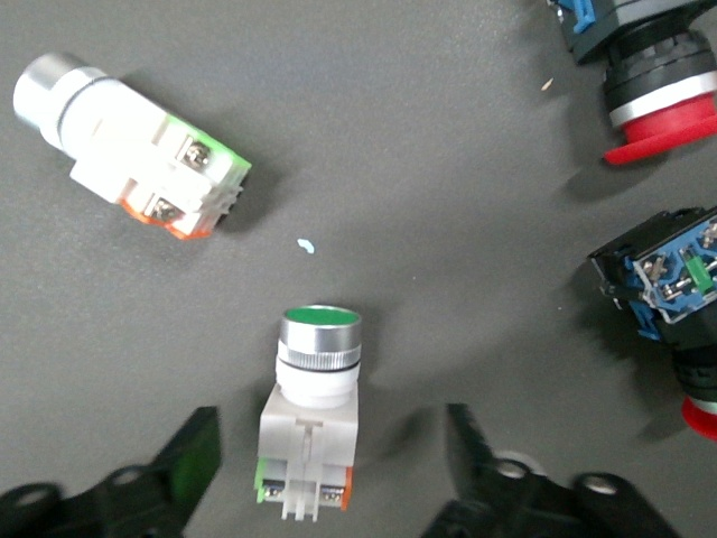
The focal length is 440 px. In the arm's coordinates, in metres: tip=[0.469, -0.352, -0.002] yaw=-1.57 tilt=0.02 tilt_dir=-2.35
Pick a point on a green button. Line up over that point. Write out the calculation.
Green button: pixel (312, 420)
Going straight down, the gripper lands at: (334, 438)
Offset right in the picture ≈ -0.005 m
Offset up in the picture ≈ 0.019 m
Picture right, in the arm's axes = (cos(yaw), sin(yaw)) = (cos(-1.57), sin(-1.57)) = (0.001, -1.000)
Picture up, in the arm's axes = (-sin(yaw), cos(yaw)) = (1.000, 0.001)
Move = offset right * picture right + offset up * picture up = -0.005 * (0.001, -1.000) + 0.019 * (1.000, 0.001) = (0.019, 0.005) m
Target = tip + move = (0.469, -0.352) + (0.019, 0.005) = (0.488, -0.347) m
Distance to move = sqrt(0.019^2 + 0.005^2) = 0.01965 m
Lined up to begin with (within 0.02 m)? 0.01965 < 0.02, so yes
